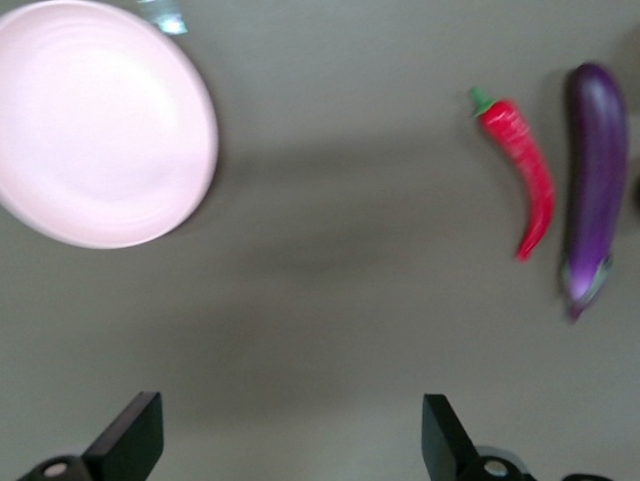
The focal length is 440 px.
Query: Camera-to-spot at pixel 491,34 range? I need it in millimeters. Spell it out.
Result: three hundred sixty-five millimetres
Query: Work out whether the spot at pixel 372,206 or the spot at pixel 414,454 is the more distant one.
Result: the spot at pixel 414,454
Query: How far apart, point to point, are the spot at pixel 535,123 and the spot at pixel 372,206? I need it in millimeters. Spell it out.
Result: one hundred sixty-five millimetres
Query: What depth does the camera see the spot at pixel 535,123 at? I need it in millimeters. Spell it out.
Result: three hundred ninety-three millimetres
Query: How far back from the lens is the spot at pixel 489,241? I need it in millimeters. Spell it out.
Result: four hundred thirty-one millimetres
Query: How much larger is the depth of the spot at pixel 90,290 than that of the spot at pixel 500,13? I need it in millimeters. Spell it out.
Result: seventy-one millimetres
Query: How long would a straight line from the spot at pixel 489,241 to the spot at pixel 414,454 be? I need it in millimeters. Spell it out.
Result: two hundred seventy-two millimetres
